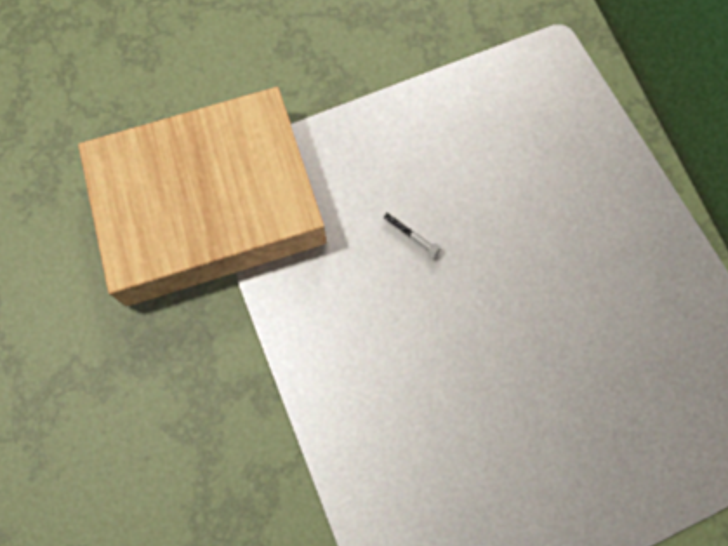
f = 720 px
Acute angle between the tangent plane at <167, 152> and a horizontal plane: 0 degrees
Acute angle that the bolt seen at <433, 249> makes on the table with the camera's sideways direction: 39 degrees
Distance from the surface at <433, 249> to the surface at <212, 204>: 5.9 inches
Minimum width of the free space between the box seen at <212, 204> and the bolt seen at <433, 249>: 1.6 inches
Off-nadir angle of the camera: 17 degrees
